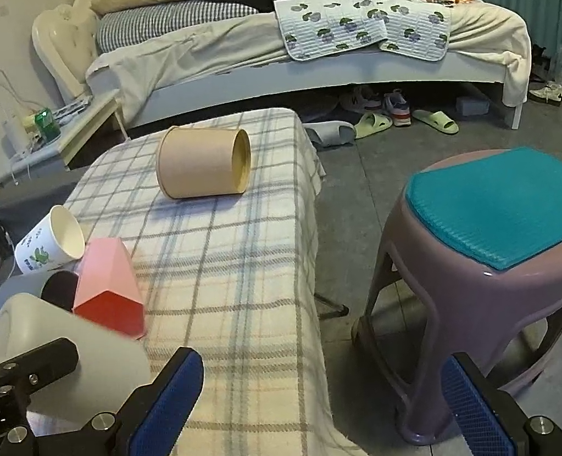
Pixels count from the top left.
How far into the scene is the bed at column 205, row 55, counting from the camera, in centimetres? Somewhere near 120.6 cm.
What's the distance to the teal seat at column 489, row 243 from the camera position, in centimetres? Looks like 32.0 cm.
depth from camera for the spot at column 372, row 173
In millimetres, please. Maybe 1208 mm.
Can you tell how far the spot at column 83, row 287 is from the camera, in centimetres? It's about 23.9 cm away.
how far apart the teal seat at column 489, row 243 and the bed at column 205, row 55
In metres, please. They're about 1.255 m apart.
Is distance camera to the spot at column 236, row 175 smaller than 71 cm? yep
